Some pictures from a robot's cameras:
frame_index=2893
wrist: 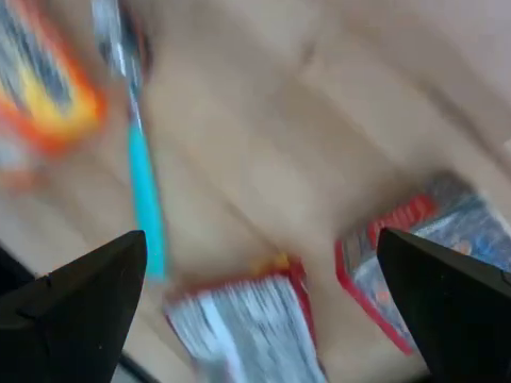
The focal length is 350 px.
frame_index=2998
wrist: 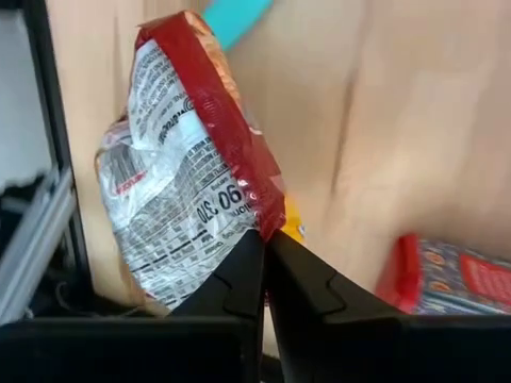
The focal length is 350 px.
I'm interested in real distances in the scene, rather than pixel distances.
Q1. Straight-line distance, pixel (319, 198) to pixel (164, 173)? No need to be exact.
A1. ~9 centimetres

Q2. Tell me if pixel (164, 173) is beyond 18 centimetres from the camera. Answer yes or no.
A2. no

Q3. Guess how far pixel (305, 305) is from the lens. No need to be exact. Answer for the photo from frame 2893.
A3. ~22 centimetres

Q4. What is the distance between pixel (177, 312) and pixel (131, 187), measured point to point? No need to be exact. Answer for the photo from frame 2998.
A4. ~8 centimetres

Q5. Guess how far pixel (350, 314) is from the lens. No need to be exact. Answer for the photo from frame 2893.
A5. ~25 centimetres

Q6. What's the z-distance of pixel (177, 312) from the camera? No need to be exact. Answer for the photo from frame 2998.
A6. ~6 centimetres

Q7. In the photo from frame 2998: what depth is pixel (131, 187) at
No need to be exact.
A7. ~13 centimetres

